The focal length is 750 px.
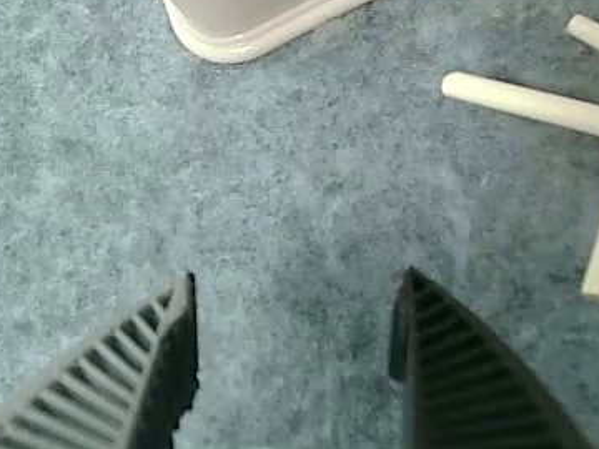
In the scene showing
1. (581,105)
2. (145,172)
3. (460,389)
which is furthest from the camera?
(145,172)

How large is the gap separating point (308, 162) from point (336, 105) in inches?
0.57

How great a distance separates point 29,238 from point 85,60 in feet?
0.154

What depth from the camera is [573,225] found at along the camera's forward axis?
149 mm

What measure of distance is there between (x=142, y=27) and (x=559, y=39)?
0.099 m

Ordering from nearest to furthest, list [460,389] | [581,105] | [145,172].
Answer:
1. [460,389]
2. [581,105]
3. [145,172]

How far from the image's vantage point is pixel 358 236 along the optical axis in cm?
15.8

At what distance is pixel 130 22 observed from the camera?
187 mm

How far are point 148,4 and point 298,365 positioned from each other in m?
0.098

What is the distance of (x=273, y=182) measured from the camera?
166mm

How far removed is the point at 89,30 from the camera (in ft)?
0.620

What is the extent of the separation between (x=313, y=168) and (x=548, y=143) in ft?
0.159

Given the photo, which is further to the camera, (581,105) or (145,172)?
(145,172)

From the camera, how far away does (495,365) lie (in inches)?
4.11

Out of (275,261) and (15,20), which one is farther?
(15,20)

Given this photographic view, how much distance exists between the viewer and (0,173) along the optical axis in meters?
0.184

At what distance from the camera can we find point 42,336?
0.170m

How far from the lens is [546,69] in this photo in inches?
6.21

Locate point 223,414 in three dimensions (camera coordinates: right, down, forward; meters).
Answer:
(-0.015, 0.039, 0.156)

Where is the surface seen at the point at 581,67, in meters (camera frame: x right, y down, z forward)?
(0.058, -0.033, 0.156)

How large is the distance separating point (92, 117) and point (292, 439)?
90mm

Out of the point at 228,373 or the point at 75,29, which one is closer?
the point at 228,373

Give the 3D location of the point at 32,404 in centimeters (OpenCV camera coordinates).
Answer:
(-3.4, 2.3, 9.6)
